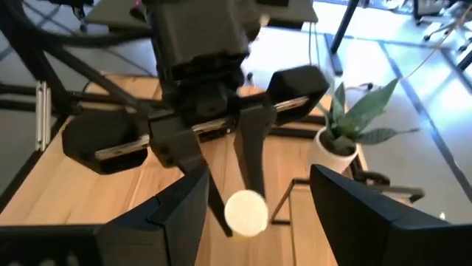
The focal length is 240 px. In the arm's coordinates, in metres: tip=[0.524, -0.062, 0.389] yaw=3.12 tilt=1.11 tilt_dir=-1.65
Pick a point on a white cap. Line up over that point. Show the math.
White cap: pixel (246, 210)
Going straight down, the gripper lands at: (250, 214)
Gap right in the image ≈ -0.002 m
Gap up in the image ≈ 0.002 m
Image right, in the arm's axes = (cos(yaw), sin(yaw)) = (cos(3.12), sin(3.12)) = (-1.000, 0.022)
Image up, in the arm's axes = (-sin(yaw), cos(yaw)) = (-0.022, -1.000)
Move = gap right · image right + gap up · image up = -0.002 · (-1.000, 0.022) + 0.002 · (-0.022, -1.000) = (0.002, -0.002) m
New position = tip + move = (0.524, -0.062) + (0.002, -0.002) = (0.526, -0.064) m
Length of the move = √(0.002² + (-0.002)²) = 0.003 m
Lined up already (within 0.02 m)? 0.003 < 0.02, so yes
